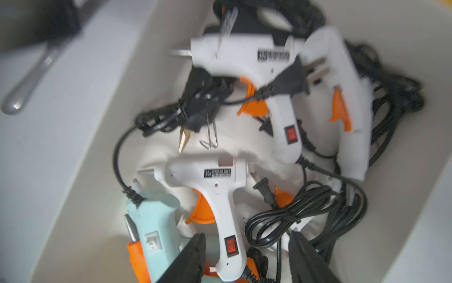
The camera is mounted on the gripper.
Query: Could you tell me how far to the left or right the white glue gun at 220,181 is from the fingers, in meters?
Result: 0.017 m left
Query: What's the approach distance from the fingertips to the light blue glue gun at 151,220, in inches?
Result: approximately 1.4 in
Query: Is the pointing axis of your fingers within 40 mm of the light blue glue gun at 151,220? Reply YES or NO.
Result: NO
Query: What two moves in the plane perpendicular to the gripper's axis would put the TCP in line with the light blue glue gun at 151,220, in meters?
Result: 0.077 m left and 0.031 m down
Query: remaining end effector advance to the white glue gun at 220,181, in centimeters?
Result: approximately 6.9 cm
